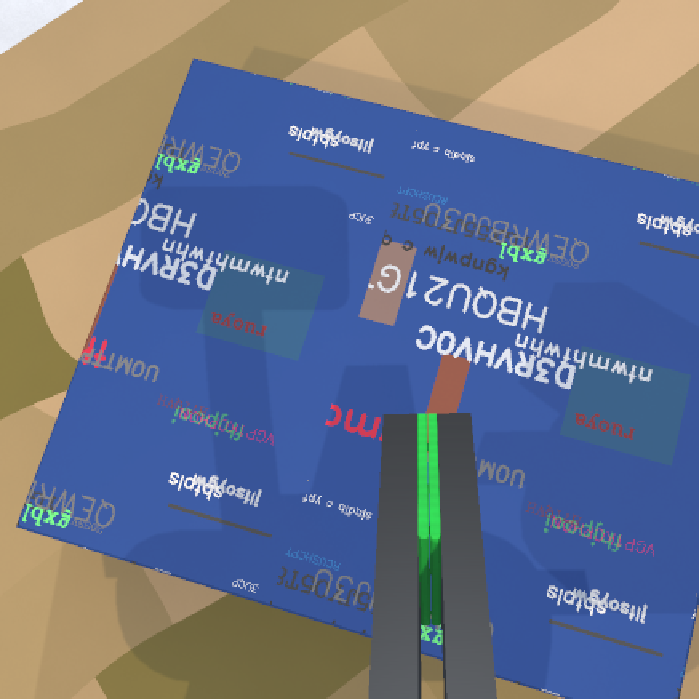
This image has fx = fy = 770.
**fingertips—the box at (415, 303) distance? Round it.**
Estimated at 0.08m.

